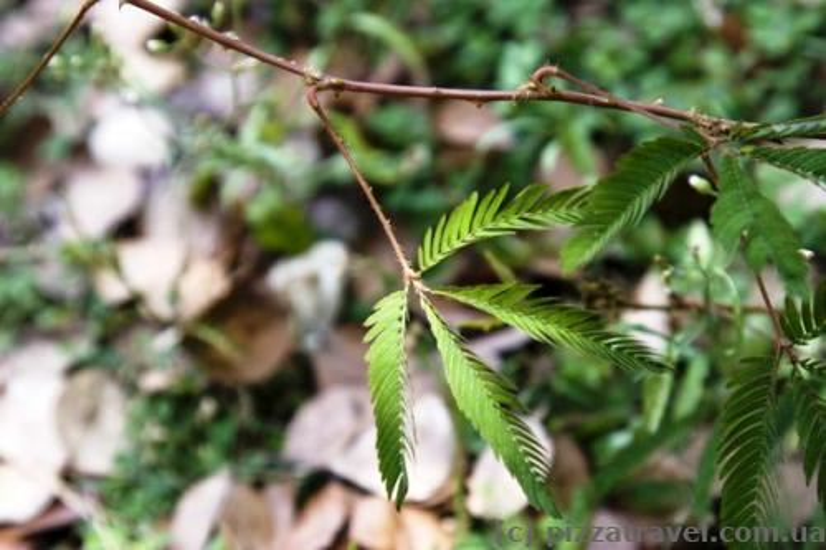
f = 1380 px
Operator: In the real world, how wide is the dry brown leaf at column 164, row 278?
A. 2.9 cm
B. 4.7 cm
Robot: A.
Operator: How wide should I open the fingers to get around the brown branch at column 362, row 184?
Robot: 0.2 cm
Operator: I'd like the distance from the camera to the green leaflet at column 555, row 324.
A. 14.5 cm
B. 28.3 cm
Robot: B.
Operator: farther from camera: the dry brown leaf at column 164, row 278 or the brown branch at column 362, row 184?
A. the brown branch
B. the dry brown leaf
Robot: B.
